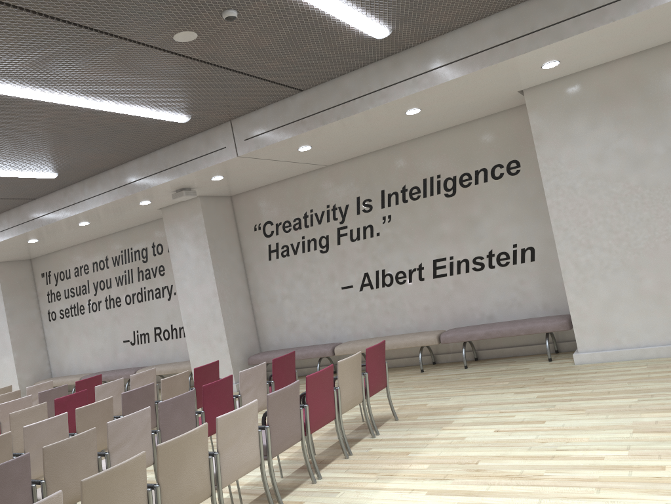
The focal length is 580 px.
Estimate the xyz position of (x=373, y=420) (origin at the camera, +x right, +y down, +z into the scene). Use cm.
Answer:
(39, 172, 595)

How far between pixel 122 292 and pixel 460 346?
774 centimetres

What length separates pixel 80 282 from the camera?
44.6ft

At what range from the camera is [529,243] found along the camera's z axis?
8.30m

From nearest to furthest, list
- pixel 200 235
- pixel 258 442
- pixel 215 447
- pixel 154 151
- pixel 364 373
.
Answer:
pixel 258 442 → pixel 364 373 → pixel 215 447 → pixel 154 151 → pixel 200 235

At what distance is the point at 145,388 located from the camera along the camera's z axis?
6518mm

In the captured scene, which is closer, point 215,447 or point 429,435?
point 429,435

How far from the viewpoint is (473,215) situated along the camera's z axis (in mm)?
8680

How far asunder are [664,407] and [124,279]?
10811 millimetres

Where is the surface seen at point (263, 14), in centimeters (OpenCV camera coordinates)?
(-62, -204, 498)

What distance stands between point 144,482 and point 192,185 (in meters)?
6.30

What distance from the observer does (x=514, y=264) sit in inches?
332

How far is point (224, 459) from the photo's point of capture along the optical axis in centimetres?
412

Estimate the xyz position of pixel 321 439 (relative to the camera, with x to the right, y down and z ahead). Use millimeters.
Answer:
(-150, 1991, 6203)

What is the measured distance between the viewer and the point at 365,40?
6.00 metres

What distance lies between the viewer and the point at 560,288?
8124 mm

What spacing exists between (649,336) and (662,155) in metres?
2.11

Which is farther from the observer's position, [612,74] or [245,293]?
[245,293]

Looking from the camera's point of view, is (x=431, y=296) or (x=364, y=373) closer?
(x=364, y=373)

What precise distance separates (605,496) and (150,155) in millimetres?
7371

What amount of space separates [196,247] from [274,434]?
20.9 ft

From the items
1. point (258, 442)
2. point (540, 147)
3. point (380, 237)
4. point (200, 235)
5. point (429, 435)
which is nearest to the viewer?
point (258, 442)

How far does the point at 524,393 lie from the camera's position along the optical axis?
641 centimetres
